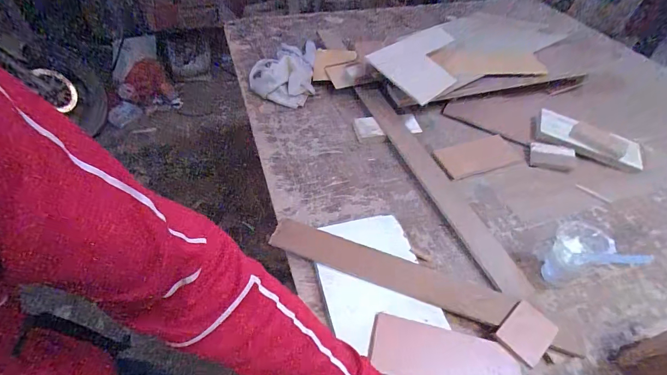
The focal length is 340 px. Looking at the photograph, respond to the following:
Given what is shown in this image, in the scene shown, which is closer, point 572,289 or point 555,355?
point 555,355

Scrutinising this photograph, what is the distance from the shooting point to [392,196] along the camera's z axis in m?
0.653

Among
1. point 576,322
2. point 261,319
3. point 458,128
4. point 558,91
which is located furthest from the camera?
point 558,91

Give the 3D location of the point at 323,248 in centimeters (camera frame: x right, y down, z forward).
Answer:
(-1.6, 9.5, 53.4)

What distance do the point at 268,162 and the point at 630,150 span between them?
2.531ft

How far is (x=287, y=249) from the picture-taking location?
0.531 meters

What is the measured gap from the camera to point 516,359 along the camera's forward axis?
437 mm

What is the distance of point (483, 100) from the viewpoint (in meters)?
0.837

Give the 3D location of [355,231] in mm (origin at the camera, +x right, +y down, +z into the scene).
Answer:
(35, 72, 556)

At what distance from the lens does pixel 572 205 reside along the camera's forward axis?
661mm

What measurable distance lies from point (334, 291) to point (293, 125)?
42.6 cm

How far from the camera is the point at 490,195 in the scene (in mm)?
671

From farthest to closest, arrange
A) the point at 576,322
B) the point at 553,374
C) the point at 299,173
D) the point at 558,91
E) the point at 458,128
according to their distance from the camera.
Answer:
1. the point at 558,91
2. the point at 458,128
3. the point at 299,173
4. the point at 576,322
5. the point at 553,374

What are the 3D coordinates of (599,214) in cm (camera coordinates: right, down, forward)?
(49.8, 5.0, 64.6)

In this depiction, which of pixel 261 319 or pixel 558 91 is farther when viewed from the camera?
pixel 558 91

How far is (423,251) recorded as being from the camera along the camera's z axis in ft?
1.879

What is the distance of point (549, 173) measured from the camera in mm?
718

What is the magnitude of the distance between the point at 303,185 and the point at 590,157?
61.9 cm

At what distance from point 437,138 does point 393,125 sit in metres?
0.101

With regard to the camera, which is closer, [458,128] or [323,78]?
[458,128]

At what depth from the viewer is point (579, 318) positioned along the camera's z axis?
20.13 inches

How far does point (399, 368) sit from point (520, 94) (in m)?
0.743

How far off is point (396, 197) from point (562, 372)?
35.0cm
